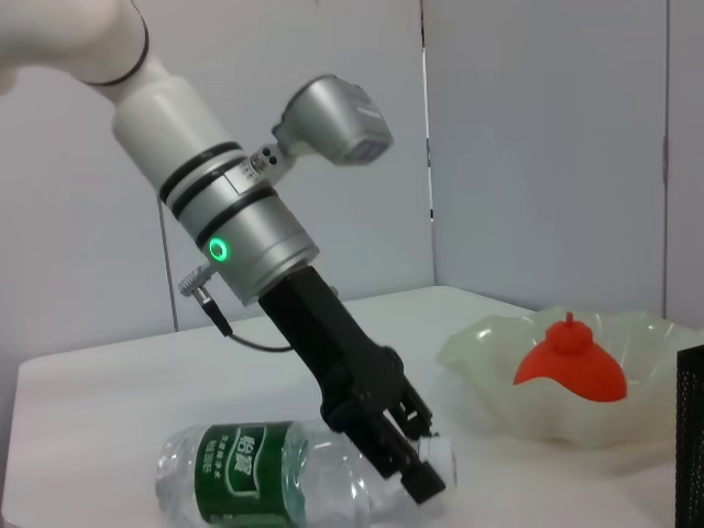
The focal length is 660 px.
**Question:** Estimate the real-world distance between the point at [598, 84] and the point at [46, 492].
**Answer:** 0.645 m.

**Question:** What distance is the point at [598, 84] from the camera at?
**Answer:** 0.721 m.

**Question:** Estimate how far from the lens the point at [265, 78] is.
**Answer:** 0.881 m.

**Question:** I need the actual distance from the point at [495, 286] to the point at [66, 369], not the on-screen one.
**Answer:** 0.553 m.

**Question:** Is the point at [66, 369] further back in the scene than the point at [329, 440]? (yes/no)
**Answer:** Yes.

